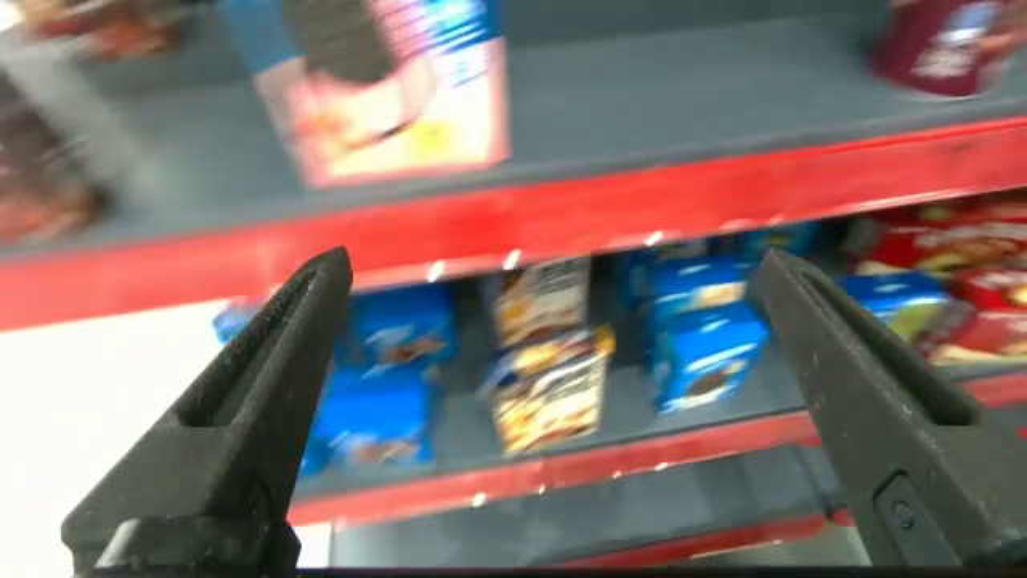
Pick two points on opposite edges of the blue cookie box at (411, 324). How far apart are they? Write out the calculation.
True size ≈ 11.1 cm
Edge pixels: (357, 332), (454, 319)
Apparent size = √((454 − 357)² + (332 − 319)²) = 98 px
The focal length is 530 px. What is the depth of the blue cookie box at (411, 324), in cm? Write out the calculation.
Depth = focal length × true size / apparent size = 530 × 11.1 / 98 = 60.0 cm
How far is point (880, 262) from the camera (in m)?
0.67
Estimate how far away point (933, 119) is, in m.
0.28
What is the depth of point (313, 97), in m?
0.23
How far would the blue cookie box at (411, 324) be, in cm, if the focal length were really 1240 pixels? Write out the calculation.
Depth = focal length × true size / apparent size = 1240 × 11.1 / 98 = 140.4 cm
